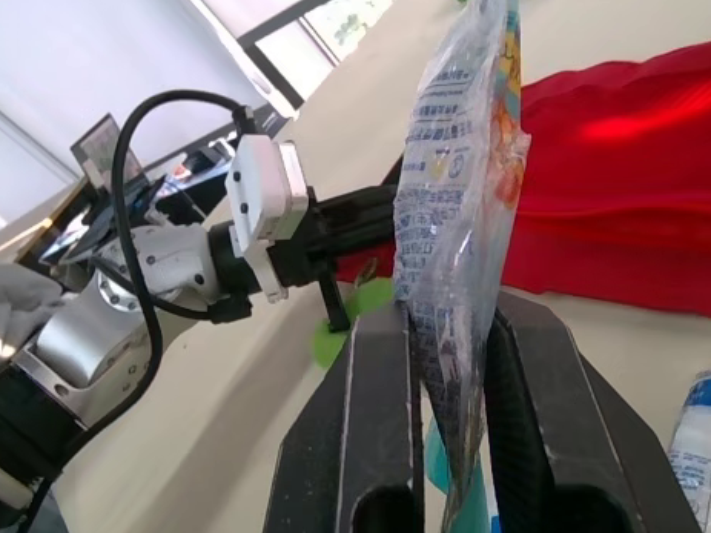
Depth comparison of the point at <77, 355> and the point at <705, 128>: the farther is the point at <77, 355>.
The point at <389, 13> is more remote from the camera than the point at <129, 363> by 43 centimetres.
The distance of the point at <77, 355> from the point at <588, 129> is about 32 centimetres.
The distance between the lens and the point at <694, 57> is 32 centimetres.
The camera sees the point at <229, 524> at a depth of 34 centimetres.
